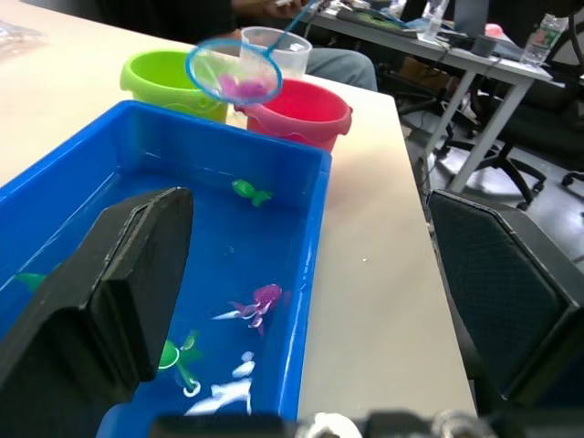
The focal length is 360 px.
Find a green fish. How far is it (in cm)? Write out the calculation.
Location: (244, 189)
Edges: (232, 185), (265, 200)
Size in the image = √((265 − 232)² + (200 − 185)²) = 36 px
Actual size ≈ 3.4 cm
Distance from the camera = focal length × actual size / size in the image = 360 × 3.4 / 36 = 34.0 cm
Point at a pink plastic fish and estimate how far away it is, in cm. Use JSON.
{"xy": [266, 296], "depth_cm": 25.1}
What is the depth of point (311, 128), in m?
0.324
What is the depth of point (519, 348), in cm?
6.4
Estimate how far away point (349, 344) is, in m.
0.251
